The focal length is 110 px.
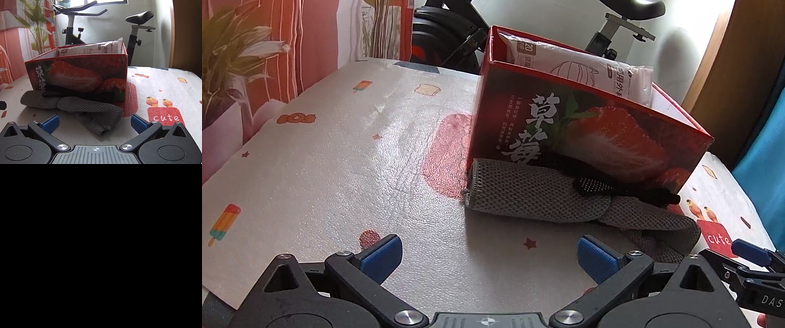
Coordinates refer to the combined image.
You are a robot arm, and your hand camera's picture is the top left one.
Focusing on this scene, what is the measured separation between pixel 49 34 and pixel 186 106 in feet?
3.119

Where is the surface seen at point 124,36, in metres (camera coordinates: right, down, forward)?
(0.257, -0.484, 1.090)

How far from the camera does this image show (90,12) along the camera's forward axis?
105.7 centimetres

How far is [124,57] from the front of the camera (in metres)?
0.230

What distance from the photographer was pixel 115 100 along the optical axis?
283 mm

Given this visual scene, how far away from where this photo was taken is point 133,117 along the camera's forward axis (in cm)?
13.1

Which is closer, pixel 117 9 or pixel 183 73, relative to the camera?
pixel 183 73

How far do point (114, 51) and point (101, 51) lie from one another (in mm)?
48

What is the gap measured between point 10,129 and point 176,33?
2.344ft

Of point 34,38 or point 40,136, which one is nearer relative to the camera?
point 40,136

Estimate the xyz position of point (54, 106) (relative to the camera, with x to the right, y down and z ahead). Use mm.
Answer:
(-114, 59, 246)

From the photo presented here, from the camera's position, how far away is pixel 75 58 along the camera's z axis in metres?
0.249

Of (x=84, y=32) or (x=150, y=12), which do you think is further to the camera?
(x=84, y=32)

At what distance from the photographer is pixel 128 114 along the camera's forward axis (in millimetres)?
242

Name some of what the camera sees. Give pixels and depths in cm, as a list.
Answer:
- black strap (52, 94): 24.8 cm
- strawberry box (78, 73): 26.6 cm

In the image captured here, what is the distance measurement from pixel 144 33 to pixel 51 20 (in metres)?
0.918

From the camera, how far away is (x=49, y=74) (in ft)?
0.924

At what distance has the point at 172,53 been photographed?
0.535 m
